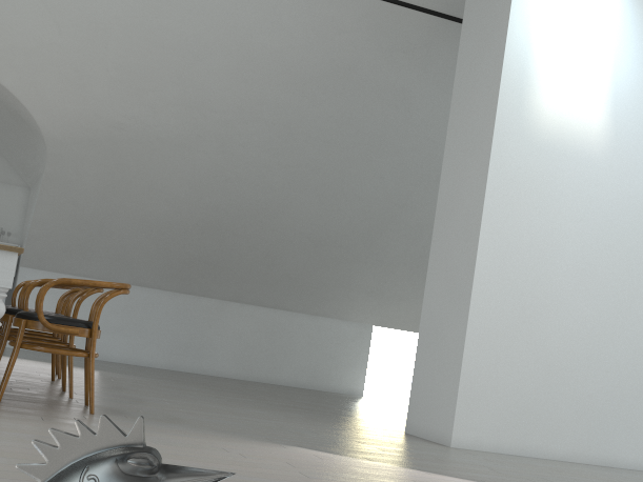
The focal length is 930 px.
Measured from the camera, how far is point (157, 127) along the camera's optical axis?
894 centimetres

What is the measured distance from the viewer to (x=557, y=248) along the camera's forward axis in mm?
6821

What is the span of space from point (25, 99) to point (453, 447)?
4986 mm

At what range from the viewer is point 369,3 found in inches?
319

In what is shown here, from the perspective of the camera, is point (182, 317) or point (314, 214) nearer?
point (314, 214)

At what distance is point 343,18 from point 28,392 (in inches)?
170

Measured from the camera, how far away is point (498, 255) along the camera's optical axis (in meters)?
6.64

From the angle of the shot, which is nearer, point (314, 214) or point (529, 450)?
point (529, 450)

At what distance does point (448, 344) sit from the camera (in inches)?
264

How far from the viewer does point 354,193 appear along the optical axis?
992cm

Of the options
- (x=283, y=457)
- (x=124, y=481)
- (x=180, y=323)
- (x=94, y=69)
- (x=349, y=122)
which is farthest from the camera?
(x=180, y=323)

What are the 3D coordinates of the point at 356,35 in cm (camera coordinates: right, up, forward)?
(31, 183, 834)

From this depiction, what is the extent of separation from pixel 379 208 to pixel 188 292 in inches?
99.1

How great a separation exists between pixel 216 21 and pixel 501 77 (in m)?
2.68

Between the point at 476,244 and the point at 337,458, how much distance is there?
2387 millimetres

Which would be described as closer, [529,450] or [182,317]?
[529,450]

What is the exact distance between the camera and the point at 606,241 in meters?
6.99

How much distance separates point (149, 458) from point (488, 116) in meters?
5.60

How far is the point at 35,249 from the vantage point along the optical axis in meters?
10.1

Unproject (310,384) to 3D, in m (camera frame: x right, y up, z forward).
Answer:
(-0.13, -1.78, 11.50)

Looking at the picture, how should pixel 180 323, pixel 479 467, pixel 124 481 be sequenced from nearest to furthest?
pixel 124 481
pixel 479 467
pixel 180 323

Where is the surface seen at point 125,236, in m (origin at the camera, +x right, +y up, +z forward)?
(-2.13, 0.05, 10.08)

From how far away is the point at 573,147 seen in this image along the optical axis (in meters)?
6.92
